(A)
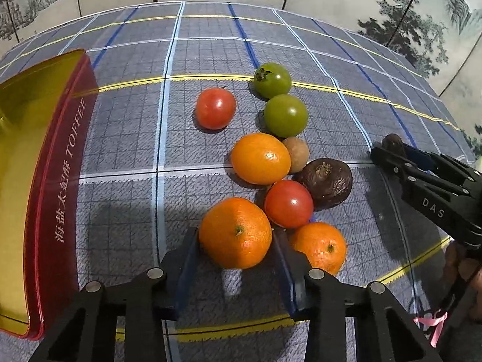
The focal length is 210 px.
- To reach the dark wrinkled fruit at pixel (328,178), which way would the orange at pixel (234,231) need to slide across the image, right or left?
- Right
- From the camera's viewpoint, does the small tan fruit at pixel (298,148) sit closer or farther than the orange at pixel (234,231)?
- Farther
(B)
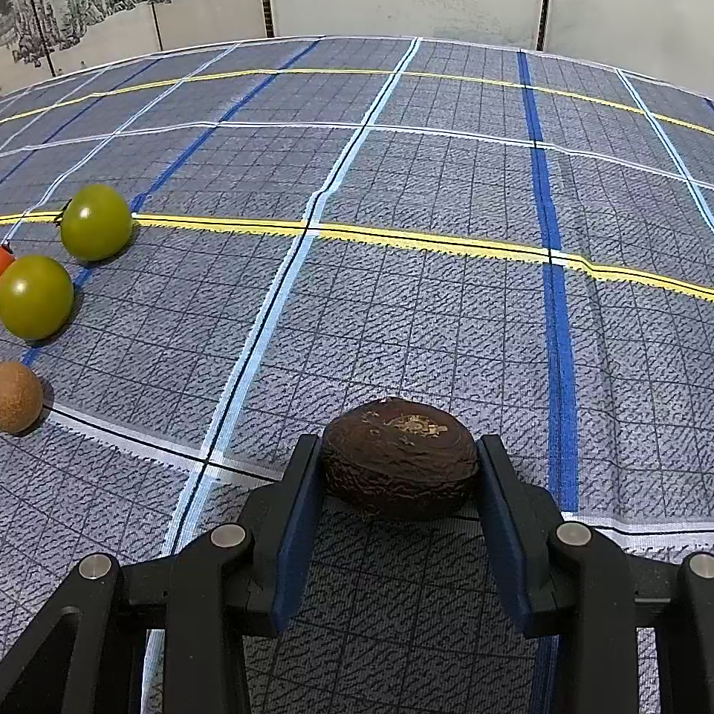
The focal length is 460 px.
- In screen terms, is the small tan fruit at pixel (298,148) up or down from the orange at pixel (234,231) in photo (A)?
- Up
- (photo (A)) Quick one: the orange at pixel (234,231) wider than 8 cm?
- Nope
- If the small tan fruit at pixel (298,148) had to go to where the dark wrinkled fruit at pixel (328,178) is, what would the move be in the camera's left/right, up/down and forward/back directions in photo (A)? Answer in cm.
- Right: 2 cm, down: 2 cm, back: 1 cm
